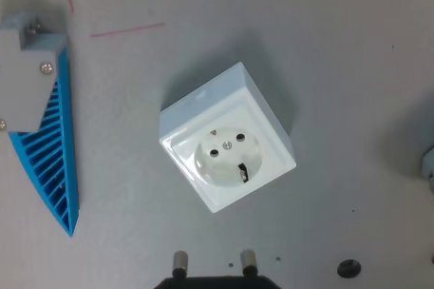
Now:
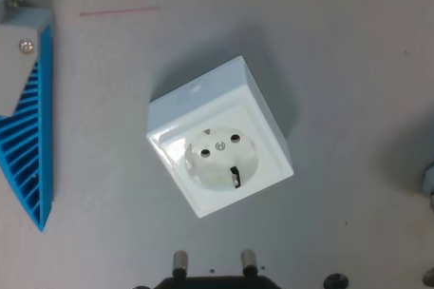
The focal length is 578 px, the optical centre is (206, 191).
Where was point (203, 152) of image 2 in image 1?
[212, 152]
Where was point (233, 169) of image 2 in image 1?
[240, 166]
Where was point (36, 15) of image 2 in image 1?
[53, 40]
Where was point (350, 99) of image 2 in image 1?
[346, 93]
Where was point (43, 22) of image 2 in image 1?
[59, 45]
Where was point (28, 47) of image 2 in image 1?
[48, 68]
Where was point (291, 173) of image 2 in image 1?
[293, 166]
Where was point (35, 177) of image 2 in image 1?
[62, 187]
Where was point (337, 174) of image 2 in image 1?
[340, 164]
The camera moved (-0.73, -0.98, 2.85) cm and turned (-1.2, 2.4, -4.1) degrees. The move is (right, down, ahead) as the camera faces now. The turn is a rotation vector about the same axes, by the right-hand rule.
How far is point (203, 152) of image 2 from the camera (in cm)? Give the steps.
Match in image 1: (212, 152)
Lens distortion: small
Without the rotation = (212, 152) rotated by (1.2, -2.4, 4.1) degrees = (191, 139)
Shift in y = 139 - 152 = -13 px
Pixels from centre = 139 - 191 = -52 px
Depth = (focal length * move down - pixels from centre * move ahead) / shift = (578 * (-0.98) - (-52) * 2.85) / (-13) = (-566.44 - (-148.2)) / (-13) = -418.24 / (-13) = 32.2 cm
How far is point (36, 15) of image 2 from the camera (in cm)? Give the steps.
Match in image 1: (53, 40)
Lens distortion: small
Without the rotation = (53, 40) rotated by (1.2, -2.4, 4.1) degrees = (38, 13)
Shift in x = 38 - 36 = 2 px, too small to triangulate
Depth by eye: about 30.7 cm
